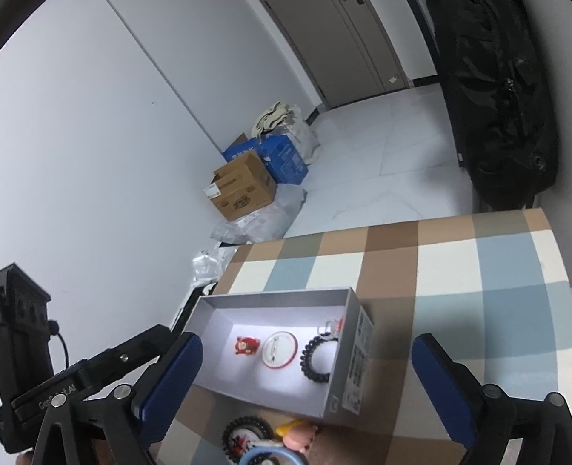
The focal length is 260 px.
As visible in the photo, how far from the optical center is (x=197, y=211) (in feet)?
3.97

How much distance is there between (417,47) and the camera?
1589 mm

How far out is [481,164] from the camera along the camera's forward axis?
0.34 metres

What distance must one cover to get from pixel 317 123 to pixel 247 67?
0.85 m

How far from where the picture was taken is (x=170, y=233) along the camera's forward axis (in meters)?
1.08

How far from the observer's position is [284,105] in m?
1.36

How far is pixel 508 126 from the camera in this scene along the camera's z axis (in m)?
0.24

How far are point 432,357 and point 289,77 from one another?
2.47 meters

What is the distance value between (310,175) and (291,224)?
0.42 meters

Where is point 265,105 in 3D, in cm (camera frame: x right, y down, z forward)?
(-16.4, -92.6, 175.0)

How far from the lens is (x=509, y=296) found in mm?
153

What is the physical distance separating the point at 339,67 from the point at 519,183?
7.400 feet

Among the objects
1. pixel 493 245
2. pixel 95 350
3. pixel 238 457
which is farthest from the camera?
pixel 95 350

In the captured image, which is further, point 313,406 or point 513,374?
point 313,406

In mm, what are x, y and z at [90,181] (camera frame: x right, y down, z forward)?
(-768, -221, 803)

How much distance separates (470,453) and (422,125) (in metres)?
1.62

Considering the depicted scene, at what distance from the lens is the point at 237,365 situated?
26.0cm

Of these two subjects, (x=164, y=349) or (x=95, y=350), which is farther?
(x=95, y=350)

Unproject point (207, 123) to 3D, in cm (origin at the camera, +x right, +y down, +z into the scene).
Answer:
(-43.9, -60.2, 131.4)

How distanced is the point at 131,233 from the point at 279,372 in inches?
37.78

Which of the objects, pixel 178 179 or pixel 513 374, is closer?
pixel 513 374

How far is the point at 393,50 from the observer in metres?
1.70

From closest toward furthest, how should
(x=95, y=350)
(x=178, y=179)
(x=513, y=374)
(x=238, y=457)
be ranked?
(x=513, y=374)
(x=238, y=457)
(x=95, y=350)
(x=178, y=179)
